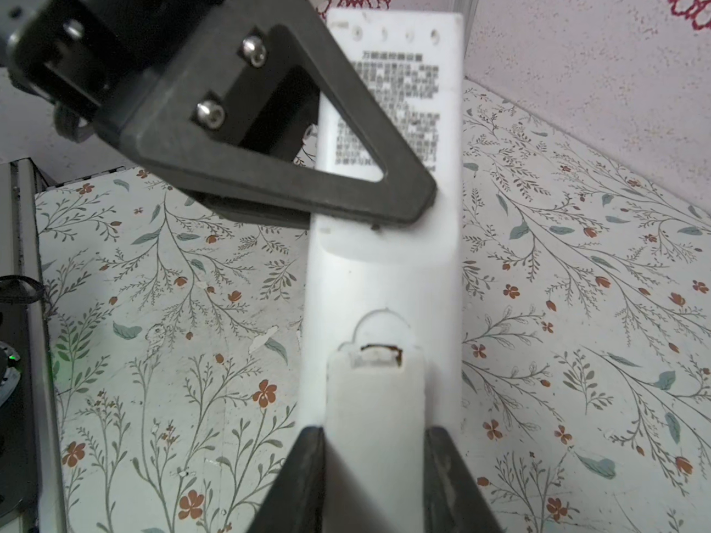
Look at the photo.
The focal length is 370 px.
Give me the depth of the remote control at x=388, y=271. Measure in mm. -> Depth: 109mm.
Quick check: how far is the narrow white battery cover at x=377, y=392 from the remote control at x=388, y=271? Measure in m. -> Straight line: 0.034m.
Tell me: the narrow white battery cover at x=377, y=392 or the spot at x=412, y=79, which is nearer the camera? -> The narrow white battery cover at x=377, y=392 is nearer the lens.
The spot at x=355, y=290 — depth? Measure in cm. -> Estimated at 10.9cm.
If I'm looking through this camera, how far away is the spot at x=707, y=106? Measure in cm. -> 45.1cm from the camera.
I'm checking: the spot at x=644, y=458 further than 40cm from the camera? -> no
